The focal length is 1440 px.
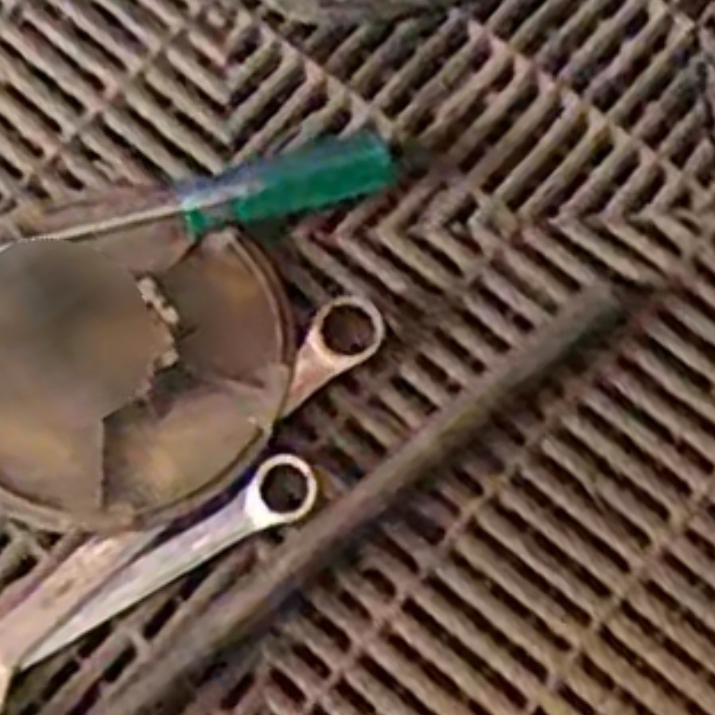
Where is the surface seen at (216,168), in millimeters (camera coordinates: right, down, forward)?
(-59, -79, 598)

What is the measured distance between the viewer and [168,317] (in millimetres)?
561

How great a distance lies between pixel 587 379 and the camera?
22.31 inches

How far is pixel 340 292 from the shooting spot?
0.573 metres

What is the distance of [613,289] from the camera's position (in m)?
0.574

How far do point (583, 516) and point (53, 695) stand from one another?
209 millimetres

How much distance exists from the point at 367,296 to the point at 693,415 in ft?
0.443

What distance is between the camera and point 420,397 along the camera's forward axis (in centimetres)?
56.3

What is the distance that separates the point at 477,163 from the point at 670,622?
19.9 centimetres

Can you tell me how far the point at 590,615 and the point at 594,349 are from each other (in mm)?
103

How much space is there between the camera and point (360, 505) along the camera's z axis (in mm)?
535

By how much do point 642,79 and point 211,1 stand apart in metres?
0.185

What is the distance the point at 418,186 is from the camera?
0.593 m

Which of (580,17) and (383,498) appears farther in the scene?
(580,17)

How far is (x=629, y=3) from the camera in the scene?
620 mm

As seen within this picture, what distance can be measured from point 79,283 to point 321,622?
16.3 cm

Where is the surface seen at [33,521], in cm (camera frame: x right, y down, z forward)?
(-12.1, 6.1, 53.5)

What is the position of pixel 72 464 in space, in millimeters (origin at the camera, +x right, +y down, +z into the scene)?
(-108, 40, 540)

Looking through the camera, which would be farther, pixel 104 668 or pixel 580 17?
pixel 580 17

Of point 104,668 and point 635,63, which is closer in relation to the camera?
point 104,668

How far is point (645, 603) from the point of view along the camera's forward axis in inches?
21.40
